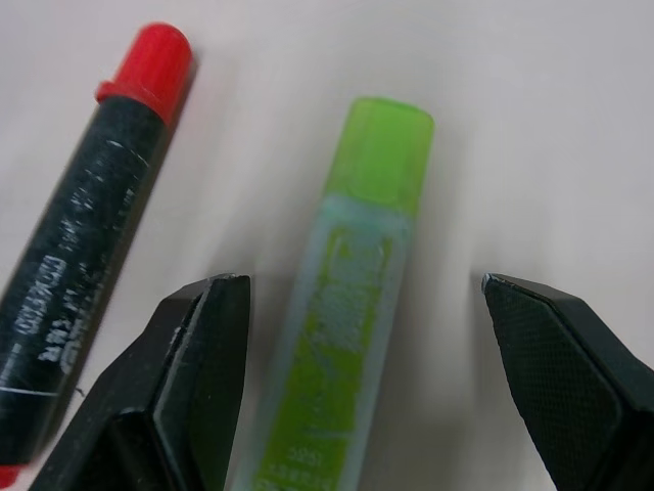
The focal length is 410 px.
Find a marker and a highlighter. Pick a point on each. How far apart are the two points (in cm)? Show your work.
Marker: pixel (82, 234), depth ≈ 9.1 cm
Highlighter: pixel (358, 308), depth ≈ 8.5 cm
Offset across the image ≈ 6.4 cm
Depth offset = 9.1 - 8.5 = 0.6 cm
Straight-line distance = √(offset across the image² + depth offset²) = √(6.4² + 0.6²) = 6.4 cm
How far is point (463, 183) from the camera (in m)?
0.116
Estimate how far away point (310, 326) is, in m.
0.084
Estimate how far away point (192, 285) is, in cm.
7.9
